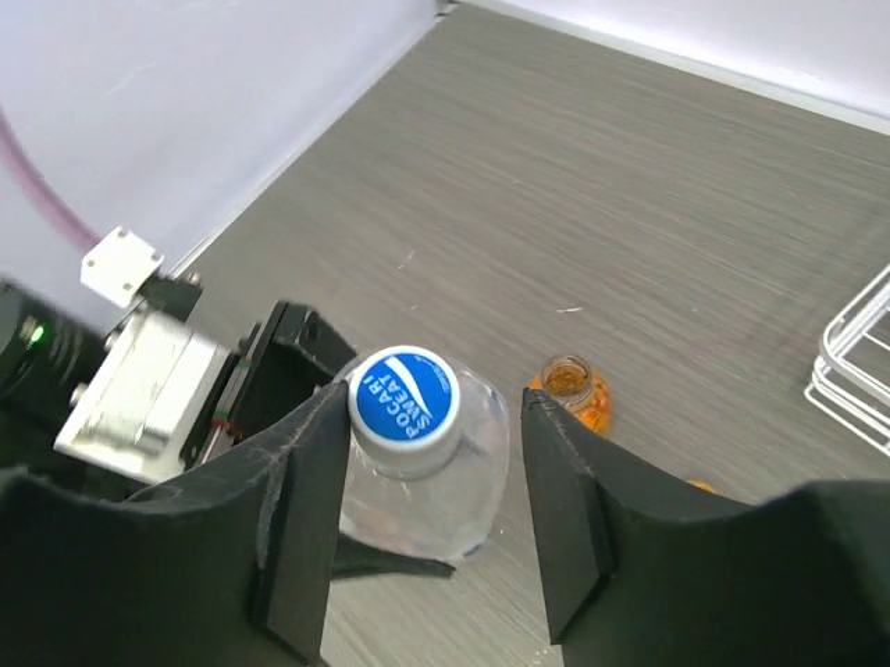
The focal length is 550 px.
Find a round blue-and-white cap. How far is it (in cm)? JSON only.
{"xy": [403, 389], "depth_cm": 13.5}
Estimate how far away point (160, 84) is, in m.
0.612
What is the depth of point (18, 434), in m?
0.215
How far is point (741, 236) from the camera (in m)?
0.513
